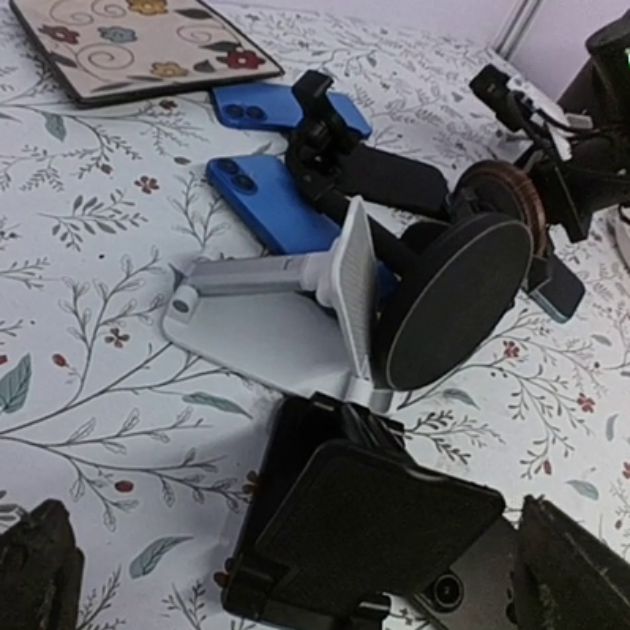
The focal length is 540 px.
Q1. Side offset from my fingertips to the matte black folding stand at (351, 525), in metres? Roughly is fine.
A1. Right: 0.02 m

Q2. Does the blue phone at (256, 105) lie left or right of the jaws?
(1) left (2) right
A2. 1

Q3. What's the remaining forward stroke to the matte black folding stand at (351, 525)?
(1) 0.08 m (2) 0.05 m
A3. 2

Q4. Tell me the distance from the camera to the blue phone at (256, 105).
(1) 0.45 m (2) 0.77 m
A4. 1

